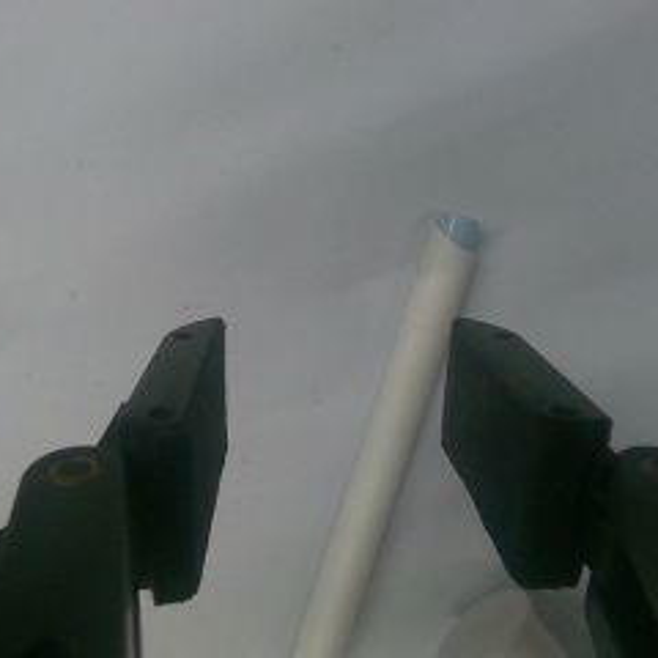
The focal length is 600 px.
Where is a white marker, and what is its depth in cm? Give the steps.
Position in the image: (393, 440)
Edge pixels: (366, 433), (416, 449)
Apparent size = sqrt((416 - 366)^2 + (449 - 433)^2) = 52 px
Actual size: about 1.3 cm
Distance = focal length * actual size / apparent size = 600 * 1.3 / 52 = 15.0 cm
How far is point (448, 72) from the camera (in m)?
0.143
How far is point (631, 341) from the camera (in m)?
0.133
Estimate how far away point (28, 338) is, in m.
0.186
